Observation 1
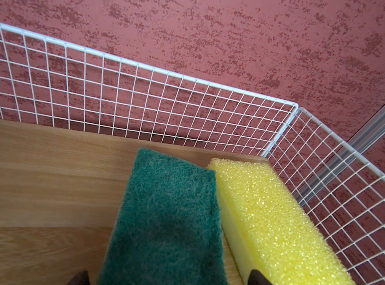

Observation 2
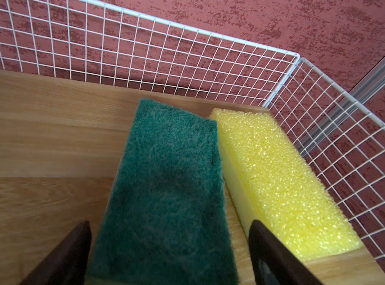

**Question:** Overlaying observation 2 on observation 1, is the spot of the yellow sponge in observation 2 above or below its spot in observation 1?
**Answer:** above

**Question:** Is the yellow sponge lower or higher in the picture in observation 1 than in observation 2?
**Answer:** lower

